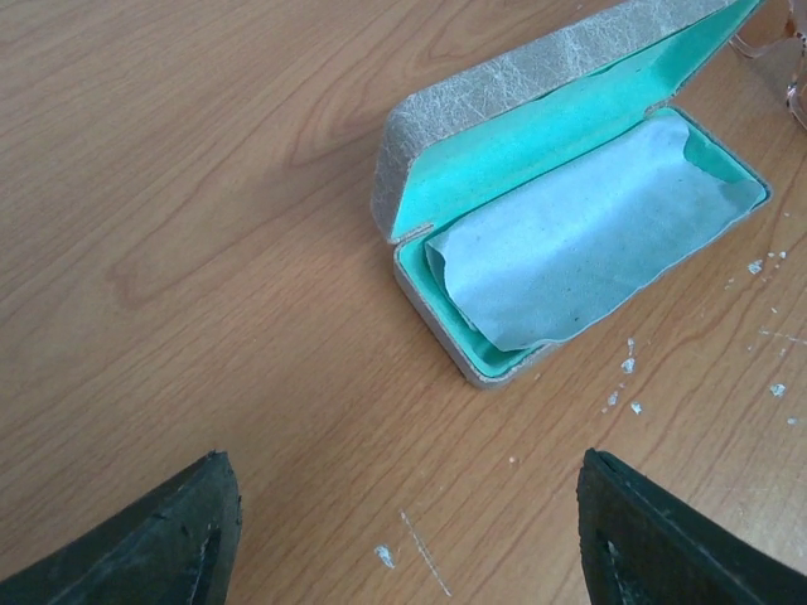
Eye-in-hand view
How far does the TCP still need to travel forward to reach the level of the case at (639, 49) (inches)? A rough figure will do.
4 inches
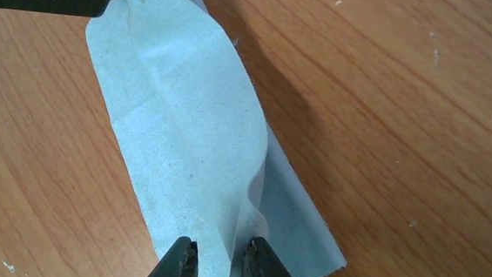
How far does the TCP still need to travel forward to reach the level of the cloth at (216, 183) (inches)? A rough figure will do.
1 inch
